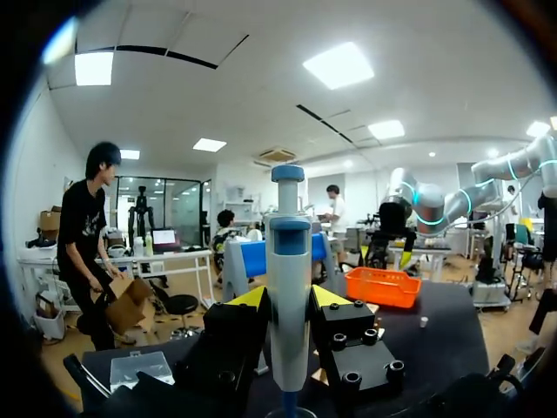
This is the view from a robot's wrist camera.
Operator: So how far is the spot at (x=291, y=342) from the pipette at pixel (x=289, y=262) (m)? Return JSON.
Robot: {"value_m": 0.05}
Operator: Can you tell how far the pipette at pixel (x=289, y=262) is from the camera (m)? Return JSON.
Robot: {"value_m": 0.10}
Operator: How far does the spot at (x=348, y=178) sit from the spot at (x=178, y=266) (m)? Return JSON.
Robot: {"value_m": 5.46}
